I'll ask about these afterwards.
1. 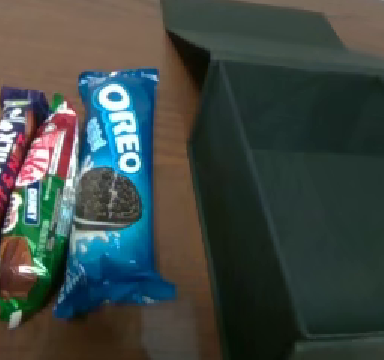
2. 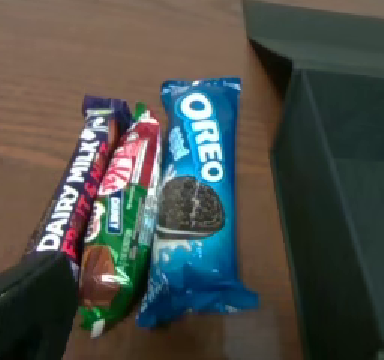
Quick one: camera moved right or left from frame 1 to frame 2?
left
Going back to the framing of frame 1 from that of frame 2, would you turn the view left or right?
right
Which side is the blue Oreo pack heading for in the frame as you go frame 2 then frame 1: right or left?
left
